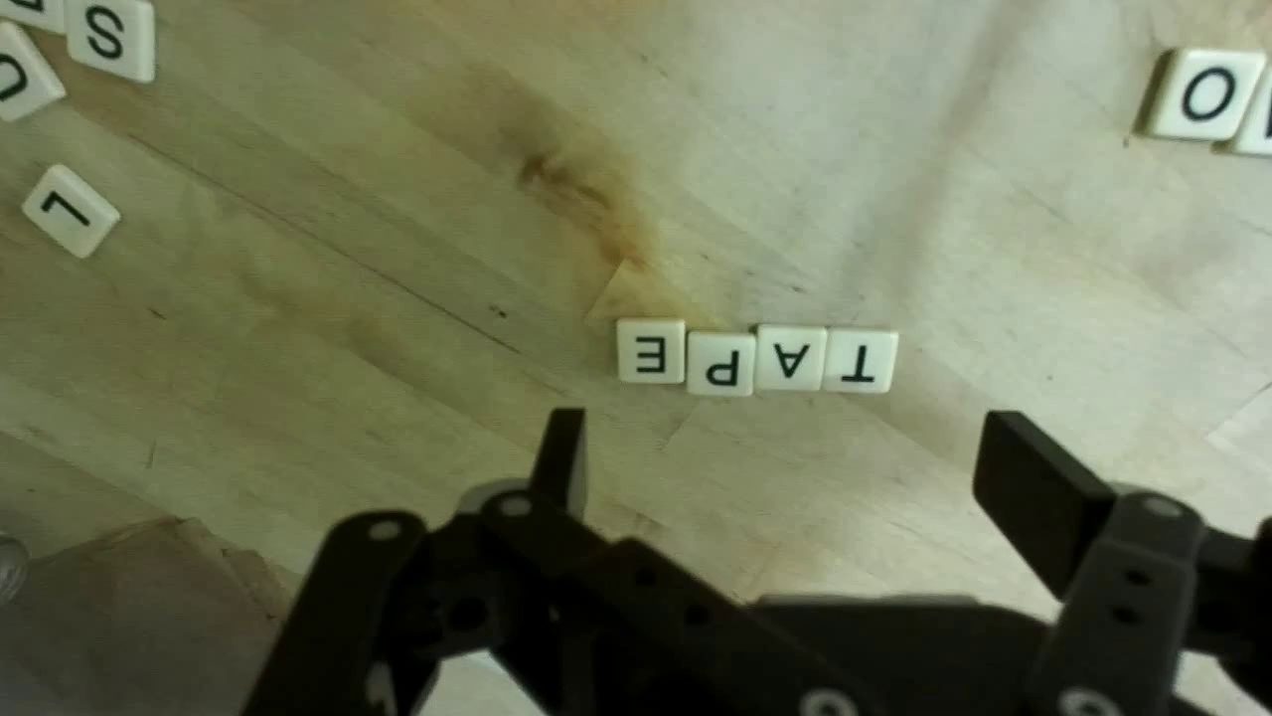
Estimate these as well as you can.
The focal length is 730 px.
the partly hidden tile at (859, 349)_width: 1.9cm
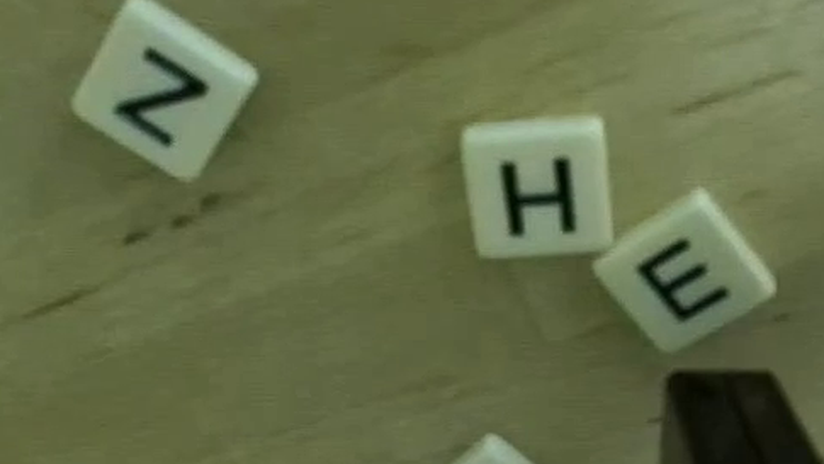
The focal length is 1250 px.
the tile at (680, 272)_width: 1.9cm
